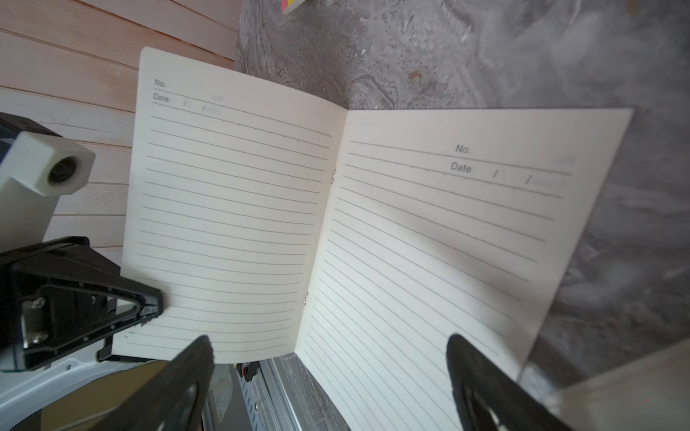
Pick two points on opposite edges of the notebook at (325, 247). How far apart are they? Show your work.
Real span ≈ 22.7 cm
Endpoints: (126, 222), (561, 278)
Apparent span = √((561 − 126)² + (278 − 222)²) = 439 px
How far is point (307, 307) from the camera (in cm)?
22.8
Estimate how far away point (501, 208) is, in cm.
10.5
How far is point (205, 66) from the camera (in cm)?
14.7
